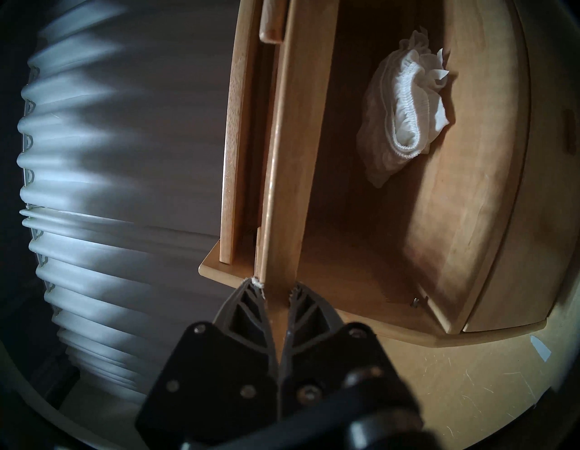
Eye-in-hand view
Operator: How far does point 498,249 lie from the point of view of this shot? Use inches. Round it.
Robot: 5 in or so.
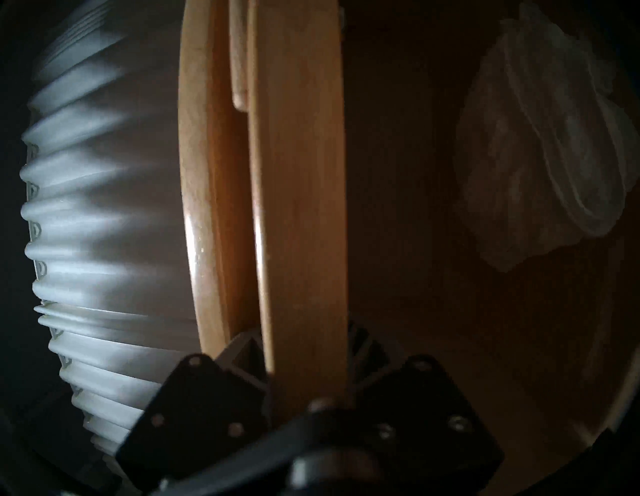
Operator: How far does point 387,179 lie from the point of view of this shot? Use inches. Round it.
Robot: 13 in or so.
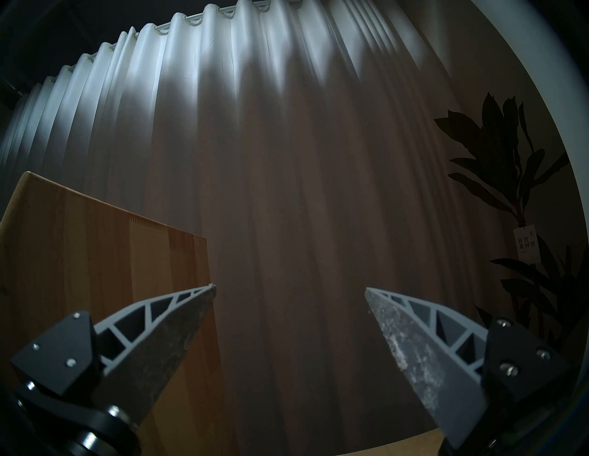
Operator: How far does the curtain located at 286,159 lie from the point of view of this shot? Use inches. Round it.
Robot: 37 in or so.
